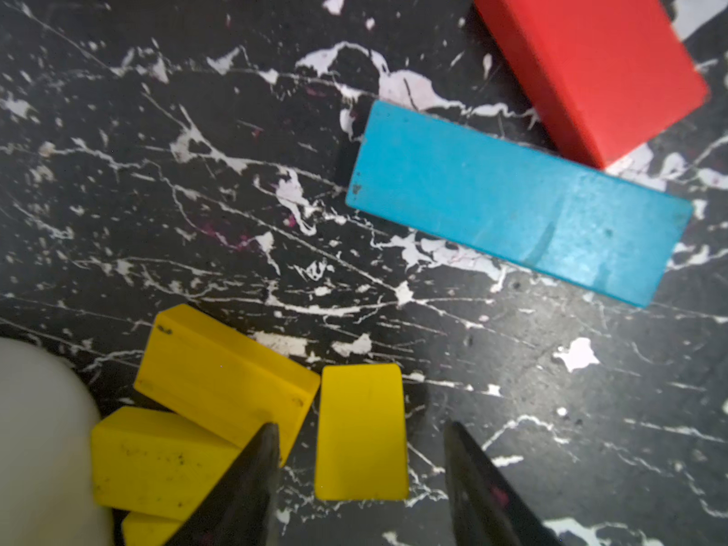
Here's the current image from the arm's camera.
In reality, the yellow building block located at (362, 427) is 2.8 centimetres wide.
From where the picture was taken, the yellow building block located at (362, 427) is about 9.6 centimetres away.
